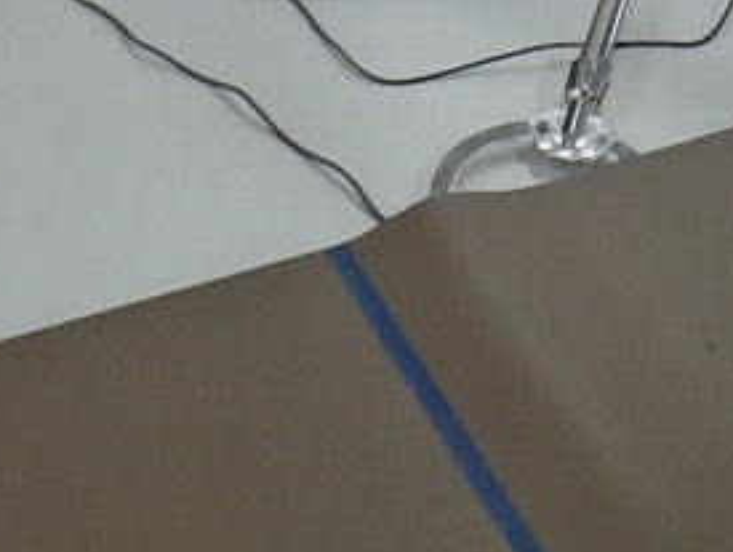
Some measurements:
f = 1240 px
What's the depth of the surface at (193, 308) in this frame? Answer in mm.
520 mm.
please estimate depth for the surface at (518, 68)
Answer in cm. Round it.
81 cm.
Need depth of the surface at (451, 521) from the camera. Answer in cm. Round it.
45 cm.
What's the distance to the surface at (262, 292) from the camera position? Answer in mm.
526 mm.
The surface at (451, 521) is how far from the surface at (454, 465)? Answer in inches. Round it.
1 in.
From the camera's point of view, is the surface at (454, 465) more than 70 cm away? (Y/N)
N.
